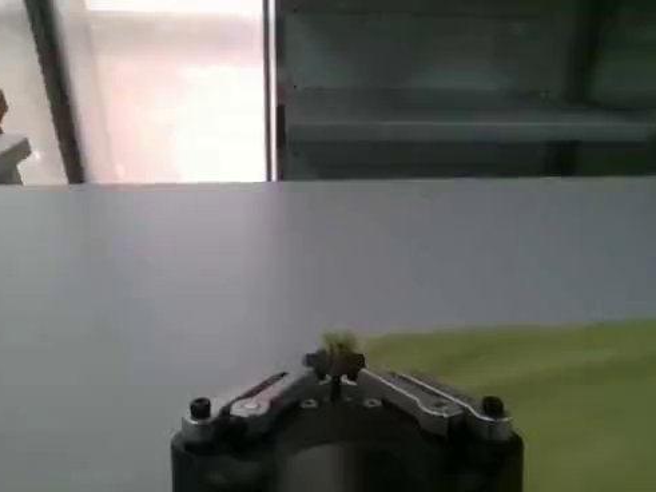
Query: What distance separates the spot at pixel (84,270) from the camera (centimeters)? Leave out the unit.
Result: 29.1
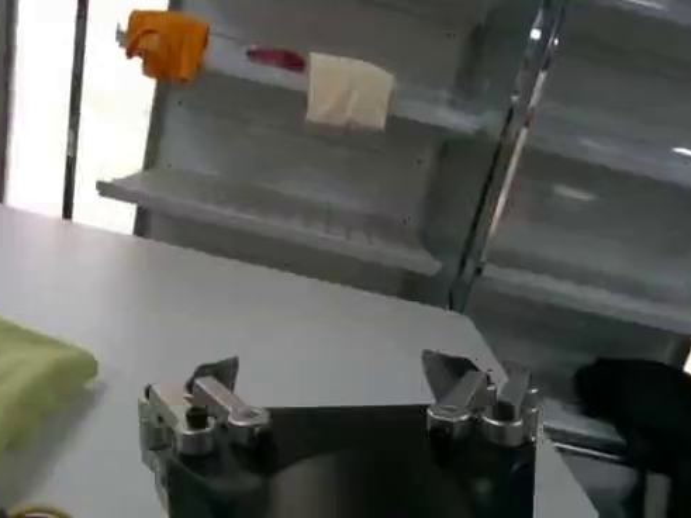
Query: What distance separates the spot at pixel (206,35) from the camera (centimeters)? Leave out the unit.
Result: 109.8
